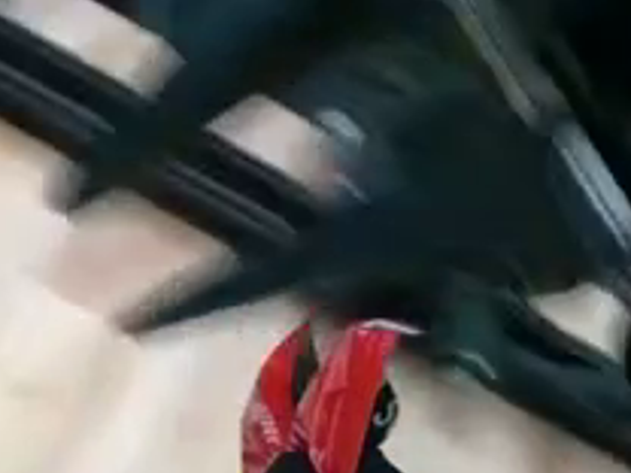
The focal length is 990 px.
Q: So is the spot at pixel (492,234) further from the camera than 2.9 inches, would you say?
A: yes
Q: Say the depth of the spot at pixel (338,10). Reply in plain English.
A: Maybe 6.5 inches.
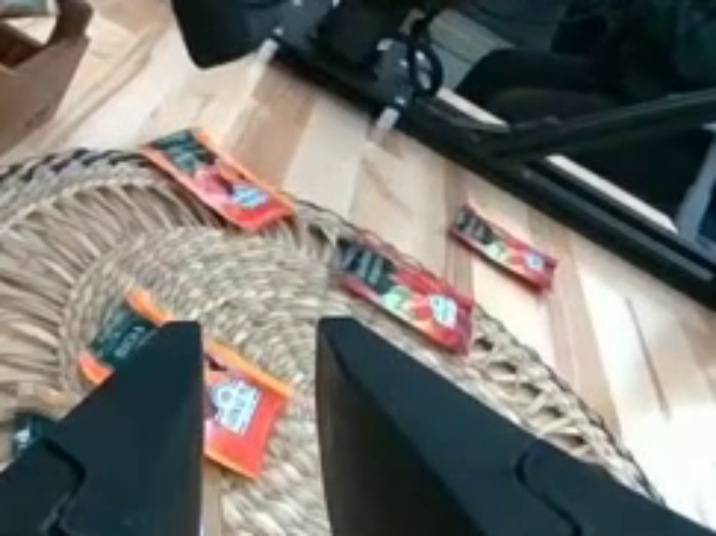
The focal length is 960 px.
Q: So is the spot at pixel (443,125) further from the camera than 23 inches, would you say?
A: yes
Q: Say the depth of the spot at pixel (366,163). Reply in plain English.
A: Maybe 26.1 inches.
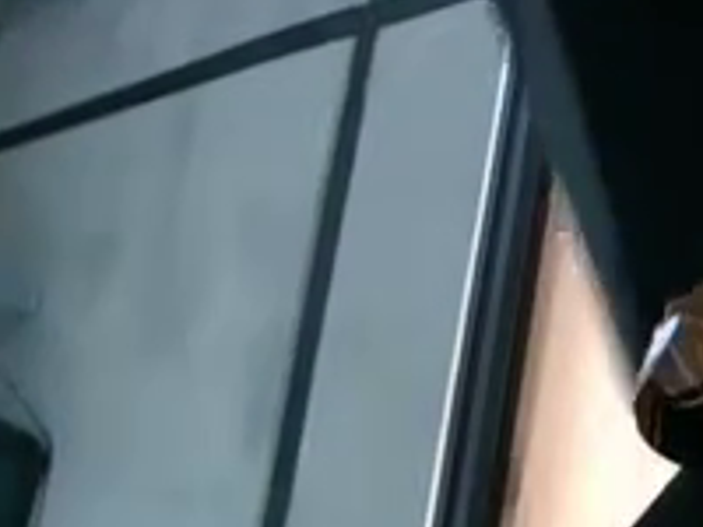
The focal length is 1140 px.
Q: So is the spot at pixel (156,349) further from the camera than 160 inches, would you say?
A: no
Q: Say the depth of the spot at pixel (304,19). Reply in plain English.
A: Maybe 97.4 inches.
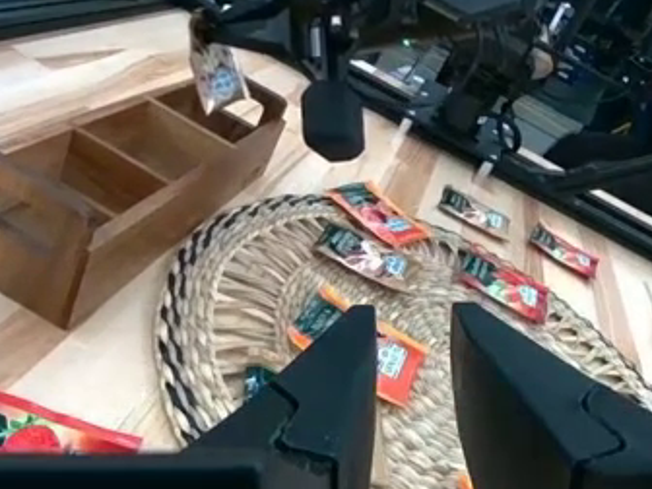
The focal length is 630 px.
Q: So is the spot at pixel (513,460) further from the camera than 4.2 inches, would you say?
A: no
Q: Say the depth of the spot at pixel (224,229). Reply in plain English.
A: Maybe 15.9 inches.
